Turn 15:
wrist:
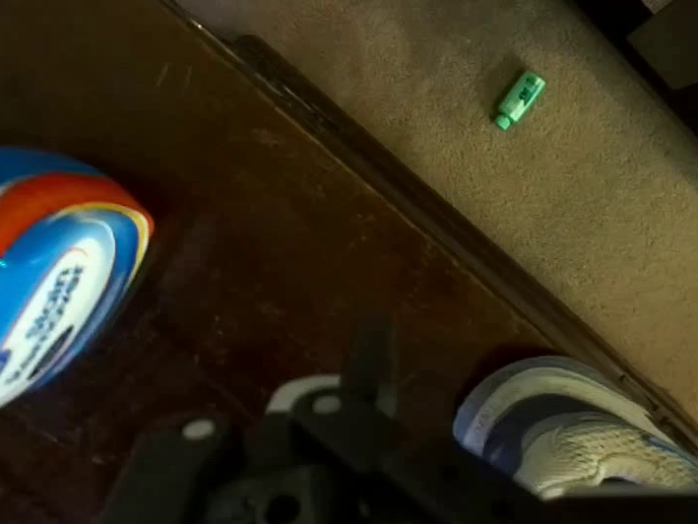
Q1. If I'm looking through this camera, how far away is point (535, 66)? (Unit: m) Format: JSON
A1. {"result_m": 1.097}

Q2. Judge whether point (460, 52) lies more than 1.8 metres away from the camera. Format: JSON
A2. {"result": false}

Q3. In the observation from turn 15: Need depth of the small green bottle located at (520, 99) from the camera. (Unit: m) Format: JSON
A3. {"result_m": 1.087}

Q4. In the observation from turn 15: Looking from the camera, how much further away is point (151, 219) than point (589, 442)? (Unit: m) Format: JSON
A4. {"result_m": 0.087}

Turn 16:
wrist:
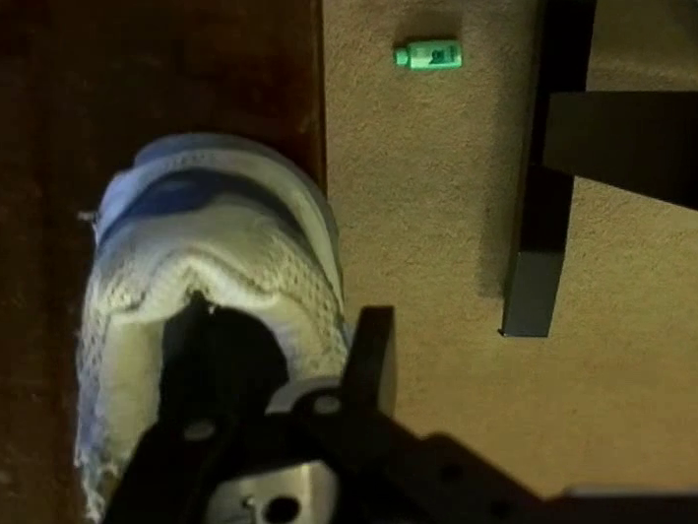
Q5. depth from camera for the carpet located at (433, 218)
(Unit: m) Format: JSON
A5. {"result_m": 1.112}

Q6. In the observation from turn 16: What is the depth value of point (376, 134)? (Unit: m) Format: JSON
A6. {"result_m": 1.078}

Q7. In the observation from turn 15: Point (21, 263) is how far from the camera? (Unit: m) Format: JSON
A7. {"result_m": 0.280}

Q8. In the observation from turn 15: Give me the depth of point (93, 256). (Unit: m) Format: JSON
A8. {"result_m": 0.324}

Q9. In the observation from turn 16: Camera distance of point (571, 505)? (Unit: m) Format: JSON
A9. {"result_m": 0.081}

